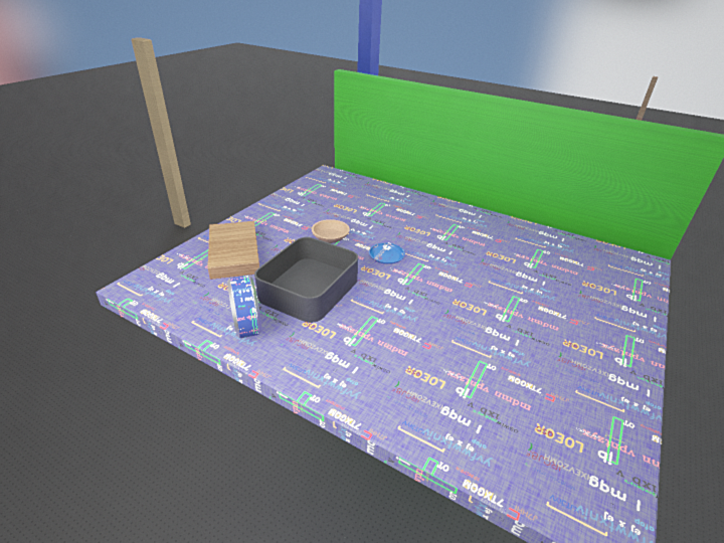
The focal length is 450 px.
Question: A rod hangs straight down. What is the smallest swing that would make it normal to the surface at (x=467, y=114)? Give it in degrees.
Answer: 90°

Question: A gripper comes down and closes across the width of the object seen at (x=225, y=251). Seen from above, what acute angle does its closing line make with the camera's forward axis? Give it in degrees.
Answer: 76°

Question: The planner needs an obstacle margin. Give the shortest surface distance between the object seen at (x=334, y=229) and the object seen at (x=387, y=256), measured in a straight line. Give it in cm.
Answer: 6 centimeters

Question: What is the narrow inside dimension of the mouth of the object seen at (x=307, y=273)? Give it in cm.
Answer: 12 centimeters

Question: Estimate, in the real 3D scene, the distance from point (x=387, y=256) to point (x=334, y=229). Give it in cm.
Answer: 14 centimeters

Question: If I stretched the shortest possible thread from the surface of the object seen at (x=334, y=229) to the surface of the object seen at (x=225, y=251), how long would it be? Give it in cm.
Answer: 10 centimeters

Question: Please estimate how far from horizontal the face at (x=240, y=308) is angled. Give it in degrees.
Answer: 53°

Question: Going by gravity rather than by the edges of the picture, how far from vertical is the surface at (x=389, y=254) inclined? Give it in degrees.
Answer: 89°

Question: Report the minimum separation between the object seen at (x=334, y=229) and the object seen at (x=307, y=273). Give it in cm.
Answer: 5 centimeters

